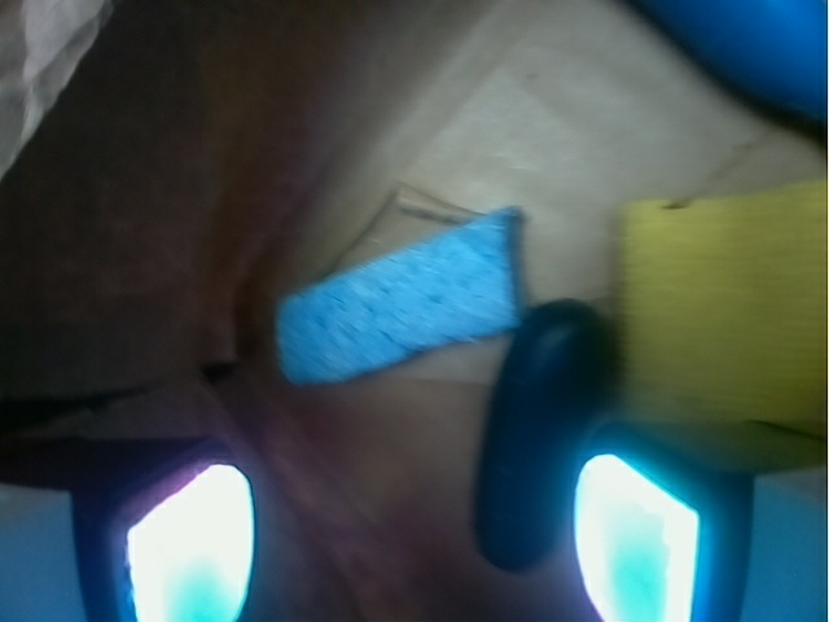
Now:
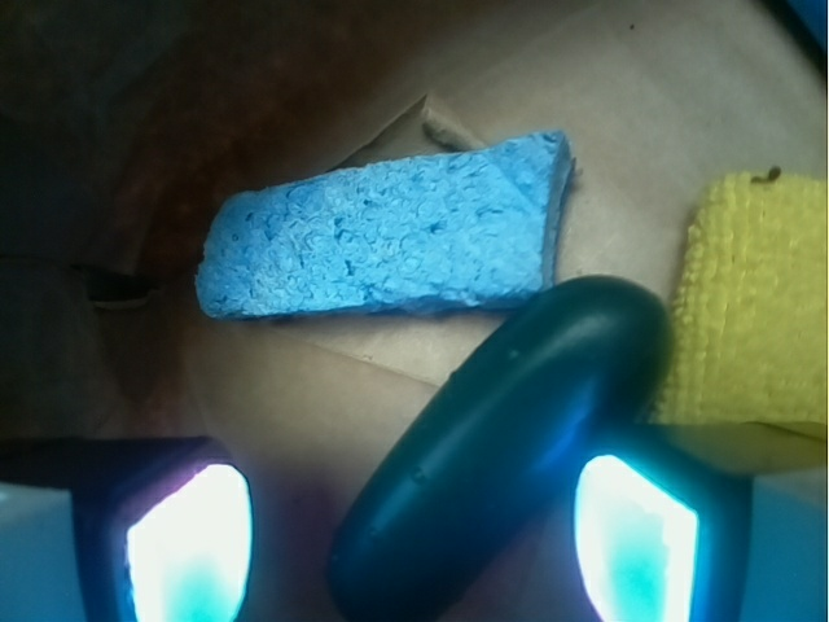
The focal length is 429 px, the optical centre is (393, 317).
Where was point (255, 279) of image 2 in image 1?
[325, 358]
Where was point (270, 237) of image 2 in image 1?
[325, 328]
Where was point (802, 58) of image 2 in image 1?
[679, 60]
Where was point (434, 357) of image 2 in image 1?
[458, 363]
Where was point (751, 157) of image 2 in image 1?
[647, 162]
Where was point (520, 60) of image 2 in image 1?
[455, 126]
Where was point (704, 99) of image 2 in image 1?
[602, 124]
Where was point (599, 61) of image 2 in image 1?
[516, 113]
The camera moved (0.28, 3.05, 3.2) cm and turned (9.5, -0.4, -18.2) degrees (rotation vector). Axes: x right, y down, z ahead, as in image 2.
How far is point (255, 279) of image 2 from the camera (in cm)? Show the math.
Same point in image 1: (325, 358)
Lens distortion: small
Corrected for the turn = (325, 358) rotated by (-9.5, 0.4, 18.2) degrees = (305, 407)
Shift in y = 407 − 279 = 128 px
Pixels from centre = 407 − 317 = 90 px
Depth = (focal length × move down − pixels from centre × move ahead) ÷ shift = (429 × 3.05 − 90 × 3.2) ÷ 128 = (1308.45 − 288) ÷ 128 = 1020.45 ÷ 128 = 8.0 cm
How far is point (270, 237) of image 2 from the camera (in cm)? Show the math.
Same point in image 1: (325, 328)
Lens distortion: small
Corrected for the turn = (325, 328) rotated by (-9.5, 0.4, 18.2) degrees = (316, 377)
Shift in y = 377 − 237 = 140 px
Pixels from centre = 377 − 317 = 60 px
Depth = (focal length × move down − pixels from centre × move ahead) ÷ shift = (429 × 3.05 − 60 × 3.2) ÷ 140 = (1308.45 − 192) ÷ 140 = 1116.45 ÷ 140 = 8.0 cm
